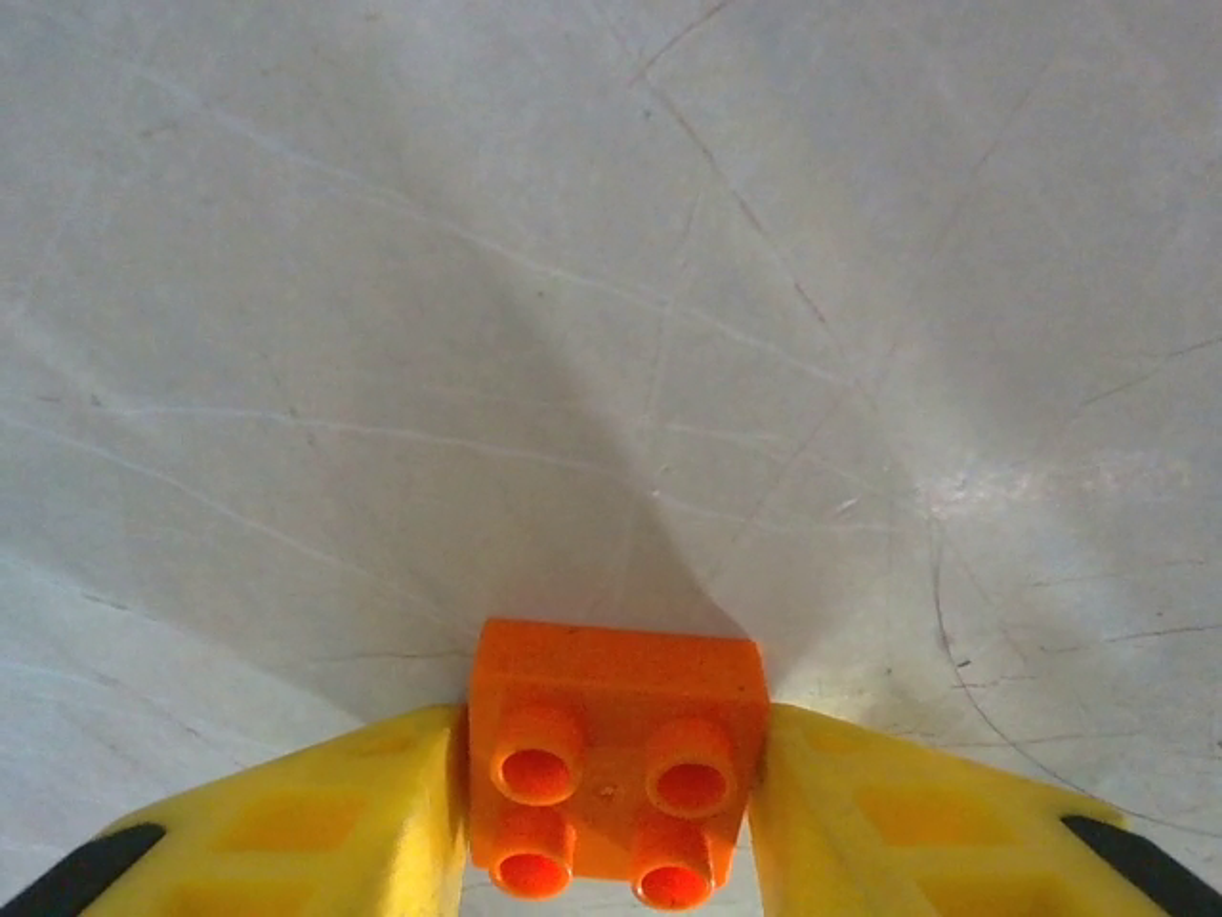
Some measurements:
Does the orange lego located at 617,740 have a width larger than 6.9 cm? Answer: no
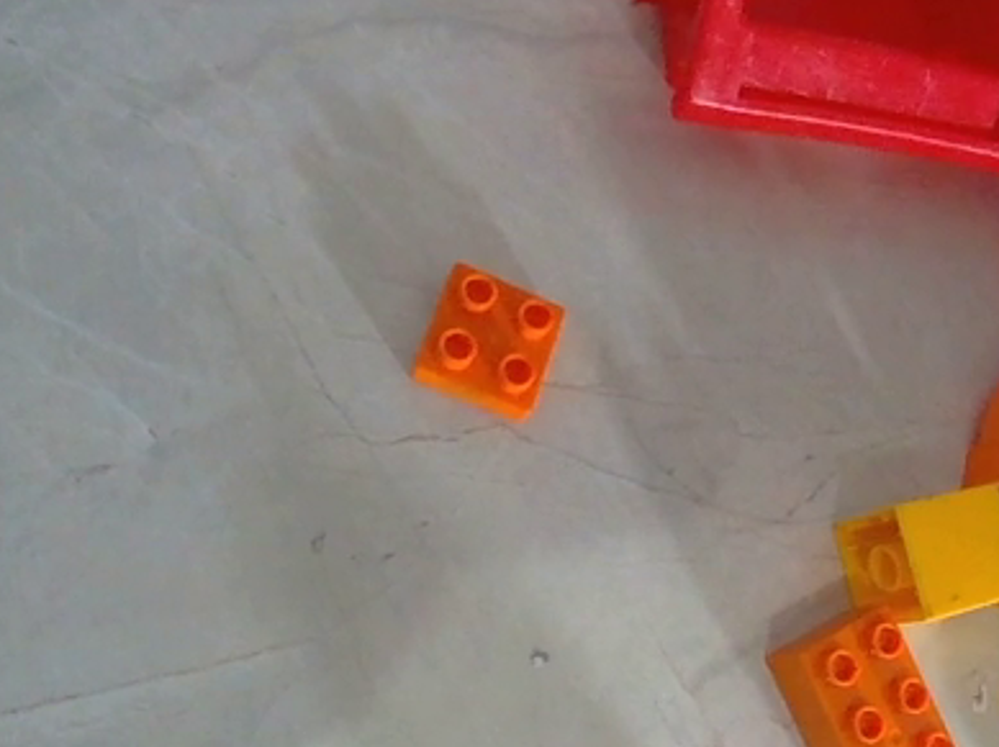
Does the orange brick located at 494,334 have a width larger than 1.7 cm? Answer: yes
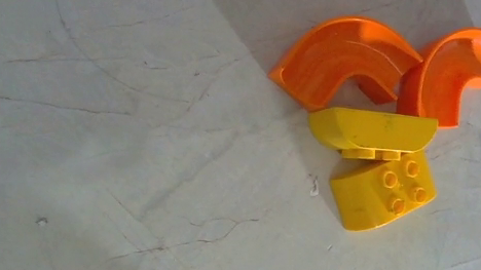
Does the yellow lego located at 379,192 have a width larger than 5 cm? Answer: no
